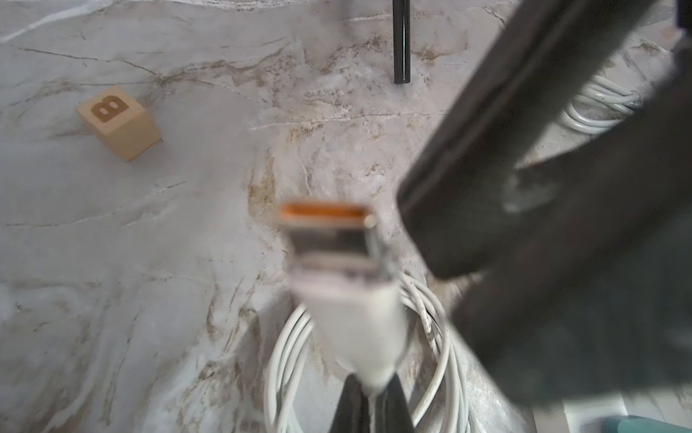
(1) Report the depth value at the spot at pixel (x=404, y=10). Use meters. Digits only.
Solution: 0.284
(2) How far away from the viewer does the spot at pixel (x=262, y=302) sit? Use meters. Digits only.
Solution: 0.222
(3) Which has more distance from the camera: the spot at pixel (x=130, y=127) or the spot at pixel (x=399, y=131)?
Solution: spot at pixel (x=399, y=131)
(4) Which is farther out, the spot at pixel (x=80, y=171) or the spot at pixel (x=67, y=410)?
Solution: spot at pixel (x=80, y=171)
